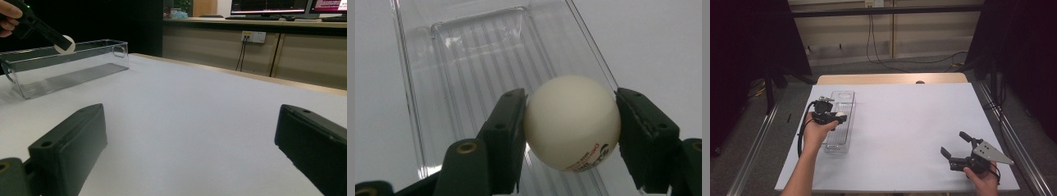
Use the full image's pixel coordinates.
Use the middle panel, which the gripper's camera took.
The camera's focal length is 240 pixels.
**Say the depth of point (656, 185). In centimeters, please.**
6.6 cm

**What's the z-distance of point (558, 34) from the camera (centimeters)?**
22.2 cm

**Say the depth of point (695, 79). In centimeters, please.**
20.7 cm

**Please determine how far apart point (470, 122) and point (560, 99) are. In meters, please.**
0.125 m

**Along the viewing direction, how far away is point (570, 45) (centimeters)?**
21.8 cm

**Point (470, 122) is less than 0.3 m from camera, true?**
yes

